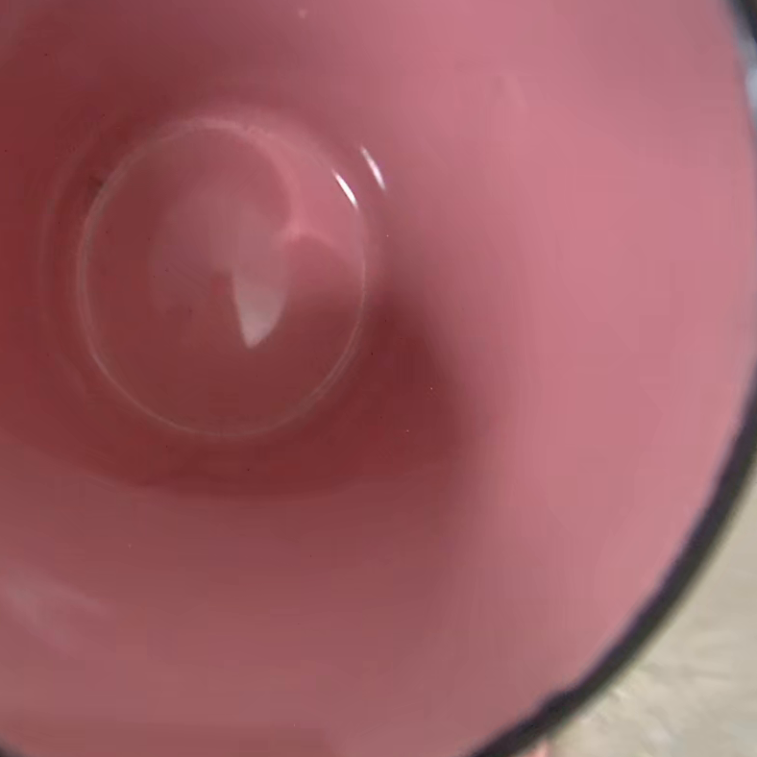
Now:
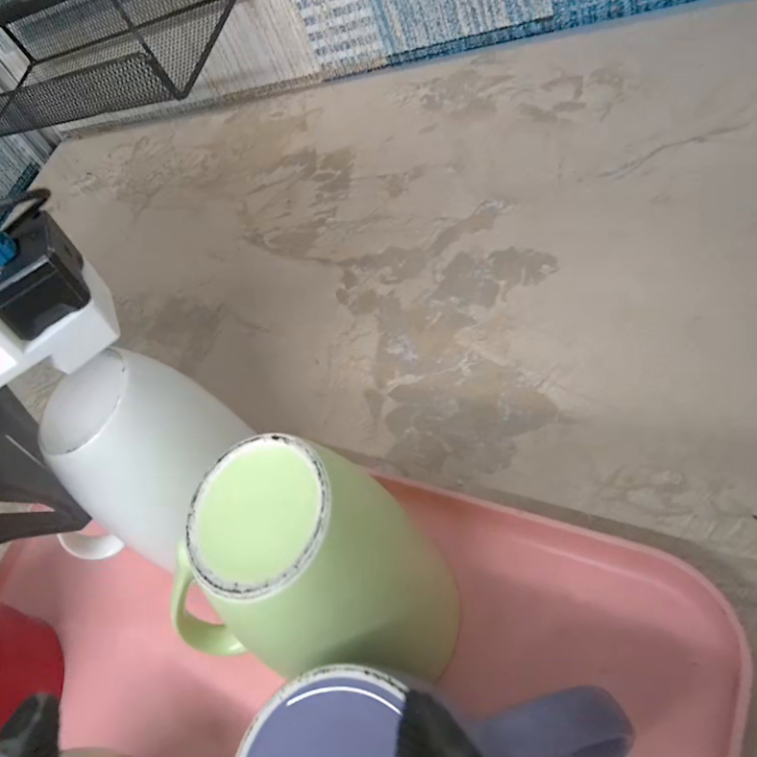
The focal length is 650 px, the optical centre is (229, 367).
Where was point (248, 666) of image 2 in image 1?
out of view
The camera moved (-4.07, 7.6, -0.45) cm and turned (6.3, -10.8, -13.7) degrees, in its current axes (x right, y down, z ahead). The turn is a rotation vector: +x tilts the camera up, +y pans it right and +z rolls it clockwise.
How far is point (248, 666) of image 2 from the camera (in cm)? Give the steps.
Same point in image 1: out of view, so can't triangulate
Depth by eye ≈ 30.8 cm
